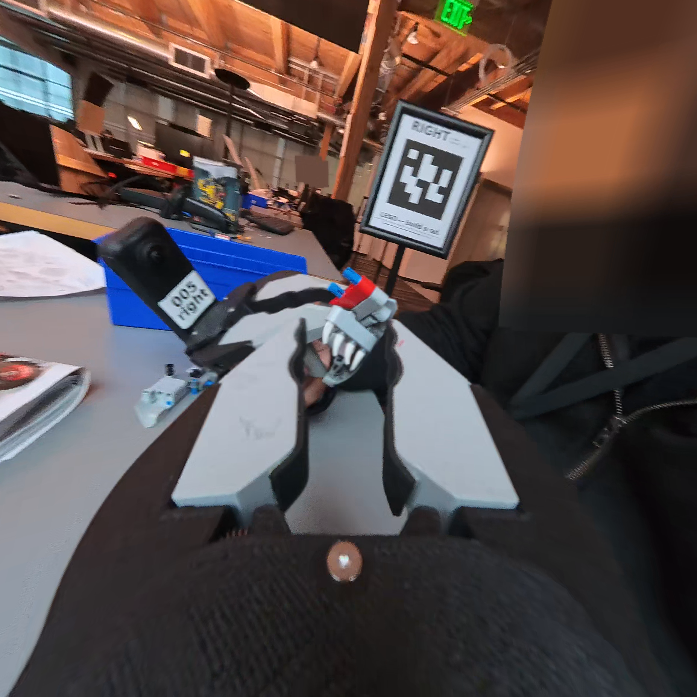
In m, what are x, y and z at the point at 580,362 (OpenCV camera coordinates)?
(0.202, 0.012, 0.264)

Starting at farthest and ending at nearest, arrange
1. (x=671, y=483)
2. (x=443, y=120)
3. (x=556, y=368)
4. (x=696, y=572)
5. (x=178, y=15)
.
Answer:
(x=178, y=15)
(x=443, y=120)
(x=556, y=368)
(x=671, y=483)
(x=696, y=572)

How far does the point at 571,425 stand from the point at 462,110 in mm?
5930

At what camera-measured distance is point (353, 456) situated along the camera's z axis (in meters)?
0.278

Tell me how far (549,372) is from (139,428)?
35.4cm

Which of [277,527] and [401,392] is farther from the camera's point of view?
[401,392]

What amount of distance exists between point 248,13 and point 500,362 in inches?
250.00

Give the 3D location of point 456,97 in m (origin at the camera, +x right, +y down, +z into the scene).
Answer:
(1.531, -3.553, 4.325)

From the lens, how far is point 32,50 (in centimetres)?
456.8

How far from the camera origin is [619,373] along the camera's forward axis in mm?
228

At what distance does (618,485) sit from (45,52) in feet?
26.273

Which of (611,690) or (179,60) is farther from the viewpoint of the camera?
(179,60)

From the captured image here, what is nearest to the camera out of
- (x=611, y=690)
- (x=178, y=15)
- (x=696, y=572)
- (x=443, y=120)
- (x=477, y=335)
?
(x=611, y=690)

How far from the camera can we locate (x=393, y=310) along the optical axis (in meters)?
0.153

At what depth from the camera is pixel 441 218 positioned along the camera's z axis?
779 millimetres

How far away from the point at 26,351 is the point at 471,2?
15.053 feet

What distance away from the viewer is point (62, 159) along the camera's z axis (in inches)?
29.86

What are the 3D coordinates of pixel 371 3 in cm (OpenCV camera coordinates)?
(23.7, -355.6, 315.6)

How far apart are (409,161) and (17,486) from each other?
86.1 cm

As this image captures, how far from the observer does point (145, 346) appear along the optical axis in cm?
35.1

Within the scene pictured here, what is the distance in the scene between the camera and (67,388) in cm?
24.3

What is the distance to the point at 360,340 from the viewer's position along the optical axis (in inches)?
5.88

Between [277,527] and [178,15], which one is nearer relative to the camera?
[277,527]
